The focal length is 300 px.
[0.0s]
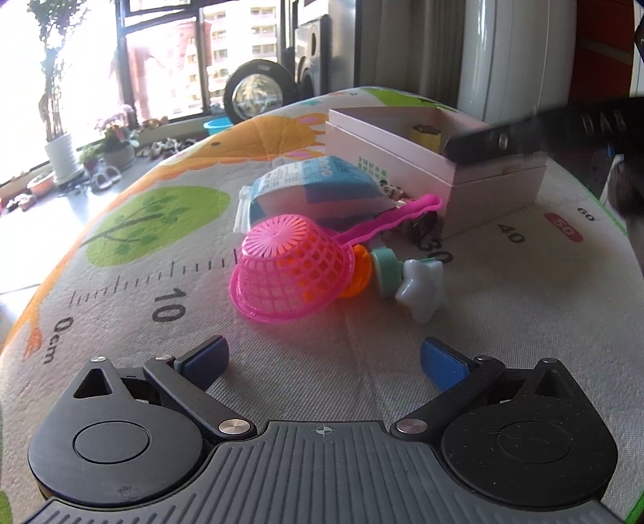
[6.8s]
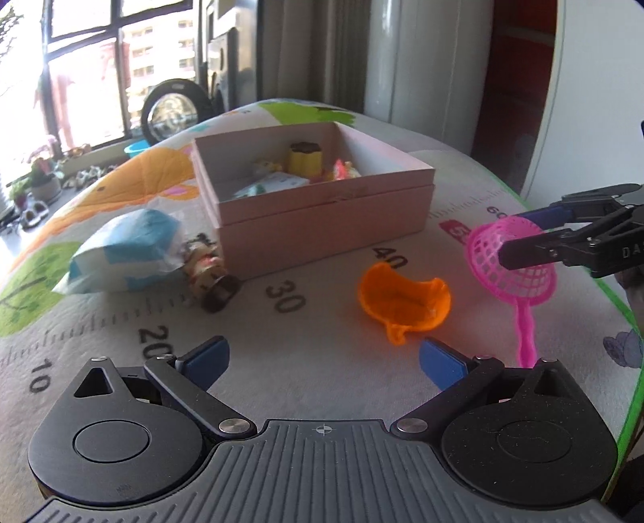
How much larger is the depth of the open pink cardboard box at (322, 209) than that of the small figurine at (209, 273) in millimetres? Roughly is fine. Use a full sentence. From the camera, the open pink cardboard box at (322, 209) is more distant than the small figurine at (209, 273) by 30mm.
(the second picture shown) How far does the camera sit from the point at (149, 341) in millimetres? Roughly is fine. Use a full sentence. The depth at the point at (149, 341) is 175mm.
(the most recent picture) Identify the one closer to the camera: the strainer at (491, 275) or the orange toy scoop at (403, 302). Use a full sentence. The strainer at (491, 275) and the orange toy scoop at (403, 302) differ in depth, and the closer of them is the strainer.
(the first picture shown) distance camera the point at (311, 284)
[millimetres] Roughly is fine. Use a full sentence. The photo places the point at (311, 284) at a depth of 157mm.
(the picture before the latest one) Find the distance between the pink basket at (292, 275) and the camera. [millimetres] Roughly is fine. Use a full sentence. From where the picture was taken, the pink basket at (292, 275) is about 156mm away.
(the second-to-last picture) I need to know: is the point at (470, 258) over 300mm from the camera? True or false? false
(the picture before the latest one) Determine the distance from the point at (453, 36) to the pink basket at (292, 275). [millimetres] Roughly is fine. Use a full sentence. distance from the point at (453, 36) to the pink basket at (292, 275) is roughly 894mm
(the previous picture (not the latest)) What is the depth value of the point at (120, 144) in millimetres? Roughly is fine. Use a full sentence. The photo places the point at (120, 144) at a depth of 1761mm.
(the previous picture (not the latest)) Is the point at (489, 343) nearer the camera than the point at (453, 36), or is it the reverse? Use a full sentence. Between the point at (489, 343) and the point at (453, 36), the one more in the foreground is the point at (489, 343).
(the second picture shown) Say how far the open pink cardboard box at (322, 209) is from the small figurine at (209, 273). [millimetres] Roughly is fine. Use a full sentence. The open pink cardboard box at (322, 209) and the small figurine at (209, 273) are 95mm apart.
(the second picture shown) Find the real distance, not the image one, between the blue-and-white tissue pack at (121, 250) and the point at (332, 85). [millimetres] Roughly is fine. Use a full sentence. Measured in 3D, the distance from the blue-and-white tissue pack at (121, 250) to the point at (332, 85) is 777mm.
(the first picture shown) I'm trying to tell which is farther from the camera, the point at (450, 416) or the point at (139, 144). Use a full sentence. Ranking the point at (450, 416) and the point at (139, 144) by depth, the farther comes out as the point at (139, 144).
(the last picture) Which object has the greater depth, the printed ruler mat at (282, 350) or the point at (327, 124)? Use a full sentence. Out of the printed ruler mat at (282, 350) and the point at (327, 124), the one further from the camera is the point at (327, 124).
